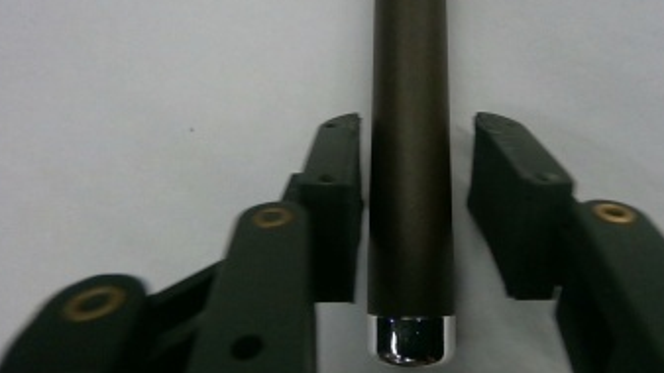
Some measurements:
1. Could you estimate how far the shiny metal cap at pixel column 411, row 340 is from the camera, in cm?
8.0 cm or so.
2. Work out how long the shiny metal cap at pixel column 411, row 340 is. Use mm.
Approximately 16 mm.
